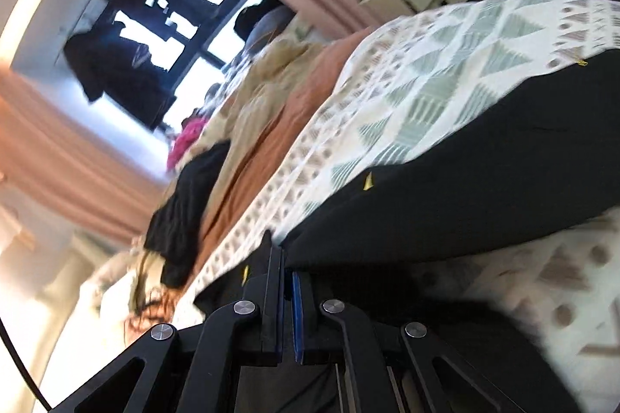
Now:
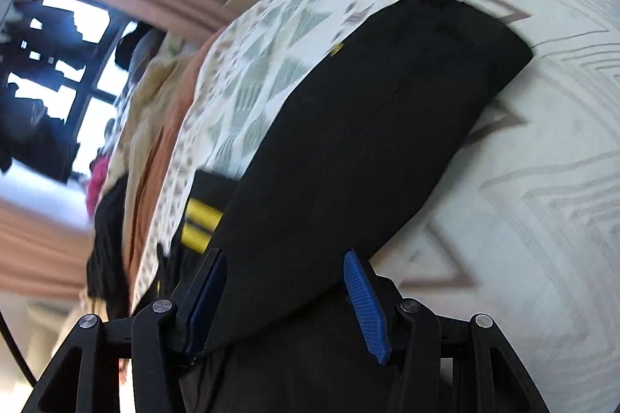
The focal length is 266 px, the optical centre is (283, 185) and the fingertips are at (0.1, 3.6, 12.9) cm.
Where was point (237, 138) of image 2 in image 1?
[411, 151]
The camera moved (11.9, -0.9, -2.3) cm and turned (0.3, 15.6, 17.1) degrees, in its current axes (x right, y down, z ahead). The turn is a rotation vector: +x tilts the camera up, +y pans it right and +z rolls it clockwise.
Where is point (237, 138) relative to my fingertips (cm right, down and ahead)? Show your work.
Match in image 1: (411, 151)
Lens distortion: too large to triangulate
Estimated depth ≈ 36.3 cm
Right of the camera ≈ -6.5 cm
Down from the camera ≈ -6.6 cm
Offset = (right, down, depth) - fingertips = (-6.5, -6.6, 36.3) - (0.1, 3.6, 12.9) = (-6.6, -10.2, 23.4) cm
Between the fingers? no
